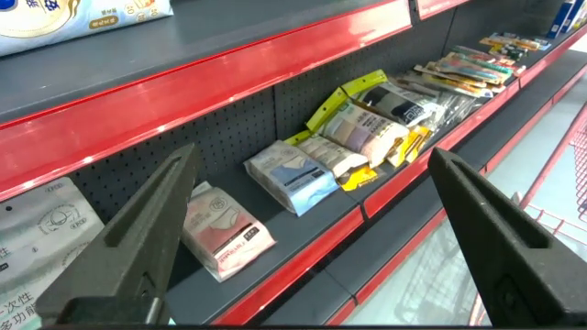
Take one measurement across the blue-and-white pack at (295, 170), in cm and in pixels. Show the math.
Real span ≈ 12.7 cm
Endpoints: (273, 195), (308, 156)
Apparent span = √((308 − 273)² + (195 − 156)²) = 52 px
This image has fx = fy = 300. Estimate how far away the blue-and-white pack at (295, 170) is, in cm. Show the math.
Depth = focal length × real span / apparent span = 300 × 12.7 / 52 = 73.3 cm
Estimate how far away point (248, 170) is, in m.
0.761
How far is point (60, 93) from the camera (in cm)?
20.1
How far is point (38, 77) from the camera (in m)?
0.220
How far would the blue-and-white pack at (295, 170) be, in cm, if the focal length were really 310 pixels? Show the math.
Depth = focal length × real span / apparent span = 310 × 12.7 / 52 = 75.7 cm
